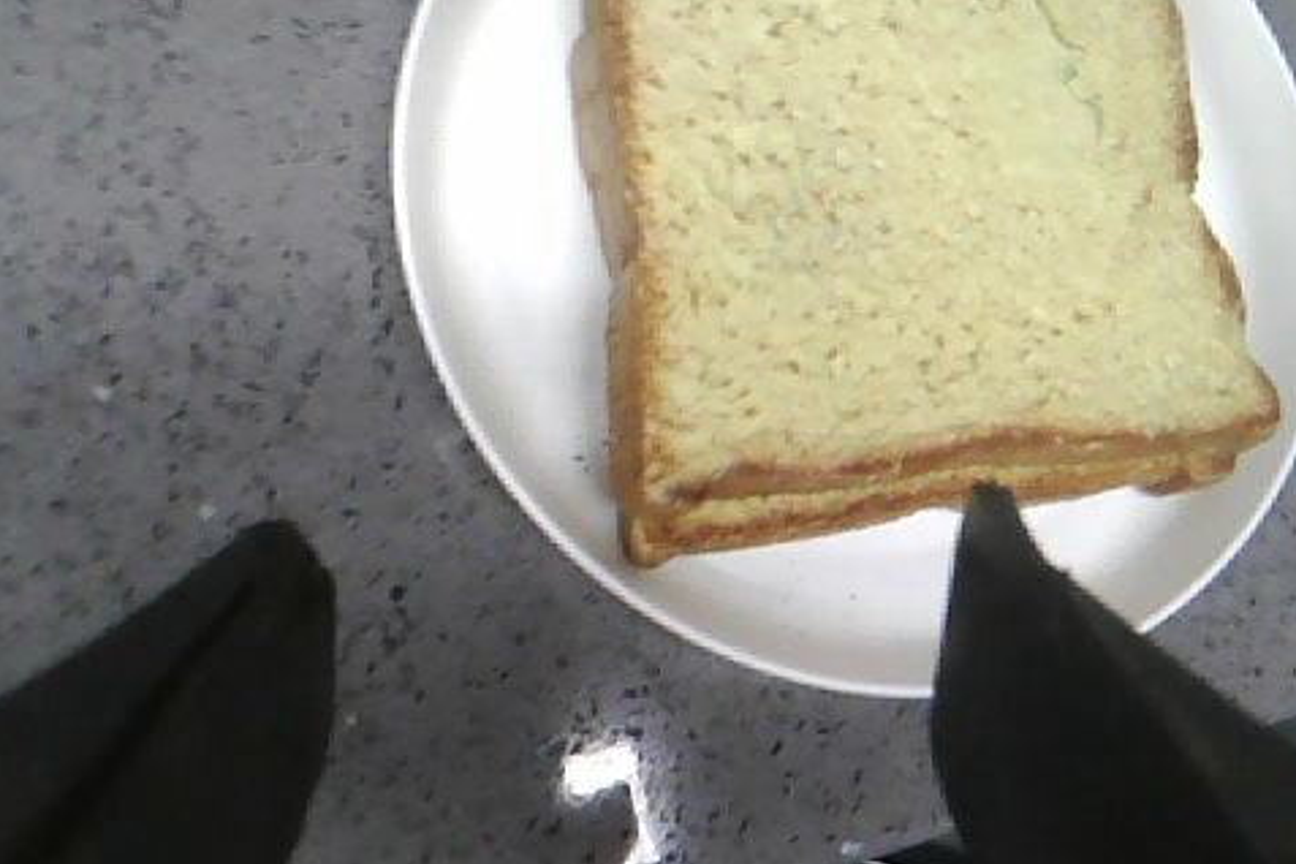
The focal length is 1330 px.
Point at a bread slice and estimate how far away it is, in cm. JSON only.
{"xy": [889, 142], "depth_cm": 22.2}
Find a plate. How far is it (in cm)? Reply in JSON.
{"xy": [495, 224], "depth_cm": 24.3}
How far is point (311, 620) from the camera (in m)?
0.109
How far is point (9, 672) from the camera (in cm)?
20.8
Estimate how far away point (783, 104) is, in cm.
21.9
